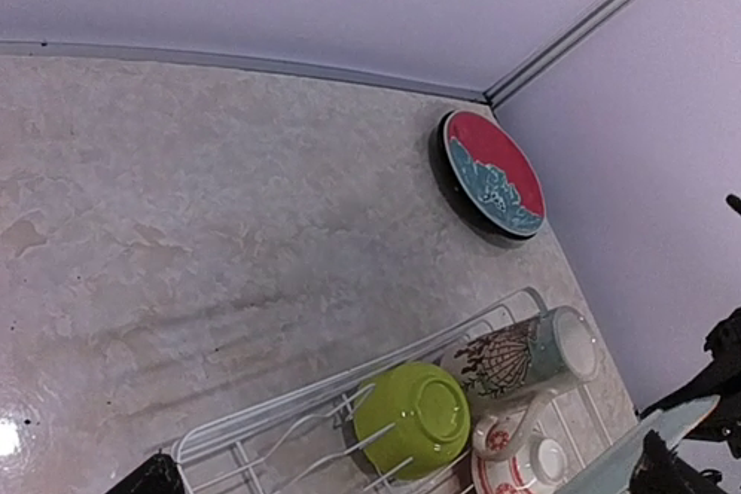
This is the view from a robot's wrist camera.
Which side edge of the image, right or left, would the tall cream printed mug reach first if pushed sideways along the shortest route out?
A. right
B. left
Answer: A
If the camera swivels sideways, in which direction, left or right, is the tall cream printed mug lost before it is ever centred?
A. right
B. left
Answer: B
